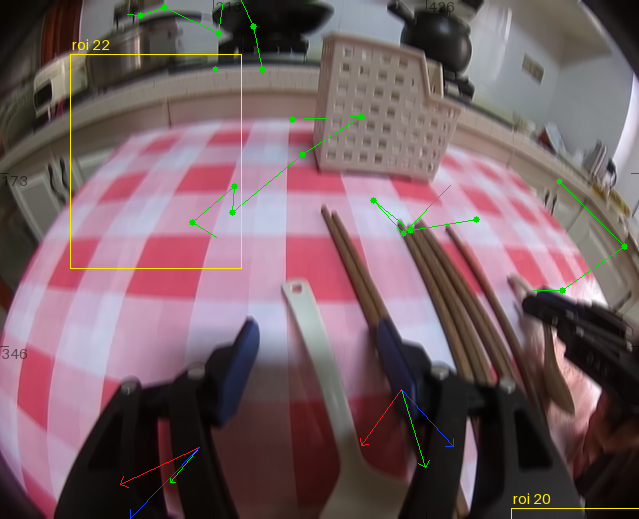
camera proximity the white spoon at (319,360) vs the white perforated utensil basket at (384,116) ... white spoon
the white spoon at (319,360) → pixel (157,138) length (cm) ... 39.7
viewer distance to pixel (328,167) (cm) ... 24.1
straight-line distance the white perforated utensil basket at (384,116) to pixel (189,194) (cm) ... 19.7
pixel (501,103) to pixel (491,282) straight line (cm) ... 122.3
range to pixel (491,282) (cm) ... 17.5
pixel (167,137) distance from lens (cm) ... 29.6
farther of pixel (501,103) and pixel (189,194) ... pixel (501,103)
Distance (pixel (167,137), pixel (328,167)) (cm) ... 27.1
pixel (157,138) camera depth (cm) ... 29.4
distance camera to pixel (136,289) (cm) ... 13.2
